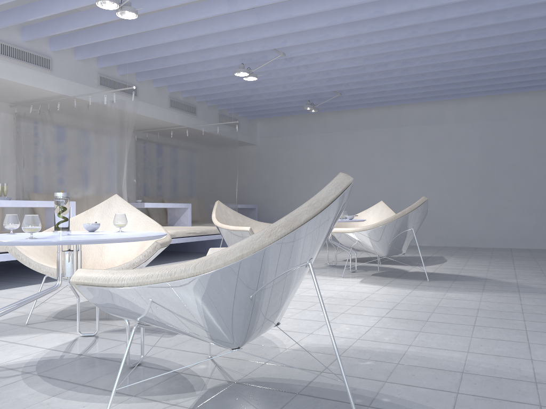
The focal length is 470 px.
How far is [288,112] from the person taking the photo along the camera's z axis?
356 inches

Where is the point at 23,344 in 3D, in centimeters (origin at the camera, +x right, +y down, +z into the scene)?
(-119, 67, 226)

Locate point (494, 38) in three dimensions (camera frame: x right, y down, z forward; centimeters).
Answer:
(246, -185, 525)

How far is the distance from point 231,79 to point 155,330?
4884 millimetres

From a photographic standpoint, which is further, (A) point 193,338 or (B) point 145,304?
(A) point 193,338

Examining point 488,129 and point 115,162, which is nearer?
point 115,162

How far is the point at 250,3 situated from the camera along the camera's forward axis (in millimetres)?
4214

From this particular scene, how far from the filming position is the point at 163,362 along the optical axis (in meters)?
1.99

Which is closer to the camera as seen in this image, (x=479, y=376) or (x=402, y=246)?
(x=479, y=376)

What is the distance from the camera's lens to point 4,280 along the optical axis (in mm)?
4353

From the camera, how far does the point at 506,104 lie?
7796 millimetres

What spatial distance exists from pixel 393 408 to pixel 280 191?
8127mm

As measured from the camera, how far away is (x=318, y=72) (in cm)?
654

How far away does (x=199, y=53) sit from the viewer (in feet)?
18.8

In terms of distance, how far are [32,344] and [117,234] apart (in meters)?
0.73

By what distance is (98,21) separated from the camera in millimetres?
4540

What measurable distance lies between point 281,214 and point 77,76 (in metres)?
4.96

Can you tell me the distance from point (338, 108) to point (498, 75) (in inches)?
112

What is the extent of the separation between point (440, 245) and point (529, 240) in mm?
1361

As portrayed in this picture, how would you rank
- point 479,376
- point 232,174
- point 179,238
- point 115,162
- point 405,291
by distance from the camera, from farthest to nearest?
point 232,174 > point 179,238 > point 115,162 > point 405,291 > point 479,376

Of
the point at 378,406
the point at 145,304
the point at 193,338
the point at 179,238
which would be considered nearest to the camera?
the point at 145,304

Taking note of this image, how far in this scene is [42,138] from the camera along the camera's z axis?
5.73 meters

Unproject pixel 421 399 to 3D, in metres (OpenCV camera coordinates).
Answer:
(0.50, 0.66, 1.59)
